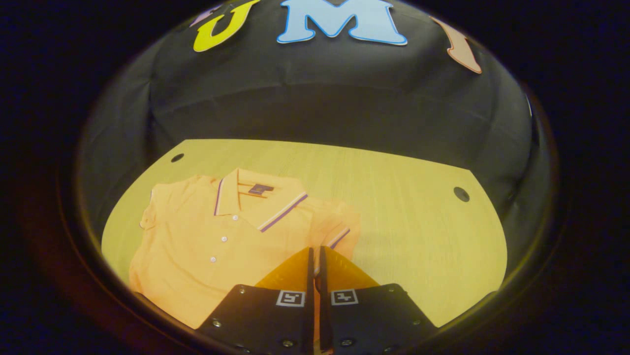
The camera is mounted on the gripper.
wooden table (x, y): [408, 231]
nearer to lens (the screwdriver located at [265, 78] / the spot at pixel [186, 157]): no screwdriver visible
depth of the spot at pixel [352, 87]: 32.0 centimetres
